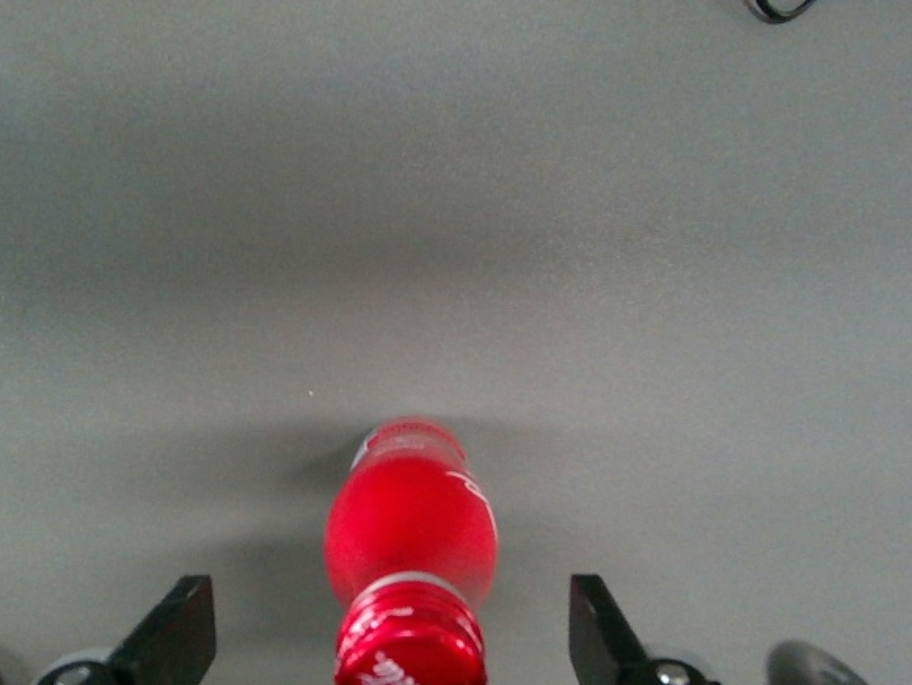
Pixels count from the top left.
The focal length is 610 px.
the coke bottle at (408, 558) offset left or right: 0.6 cm to the right
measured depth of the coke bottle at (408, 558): 14.6 cm
